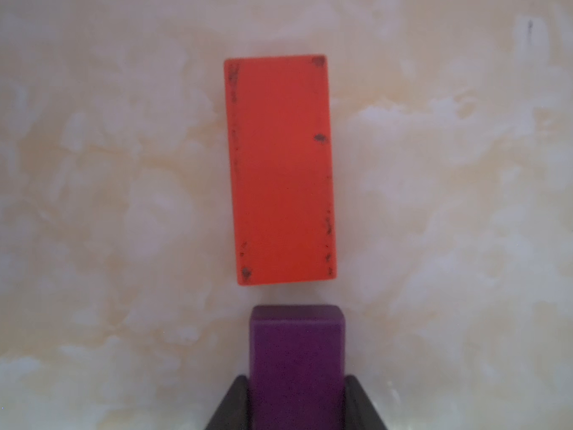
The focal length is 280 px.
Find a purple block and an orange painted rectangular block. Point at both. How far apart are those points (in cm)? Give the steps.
Purple block: pixel (295, 335), depth ≈ 8.4 cm
Orange painted rectangular block: pixel (278, 105), depth ≈ 8.1 cm
Difference across the image ≈ 6.3 cm
Depth difference = 8.4 - 8.1 = 0.3 cm
Straight-line distance = √(difference across the image² + depth difference²) = √(6.3² + 0.3²) = 6.3 cm
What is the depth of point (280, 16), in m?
0.093
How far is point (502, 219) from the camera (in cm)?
10.0
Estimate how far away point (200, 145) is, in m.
0.094
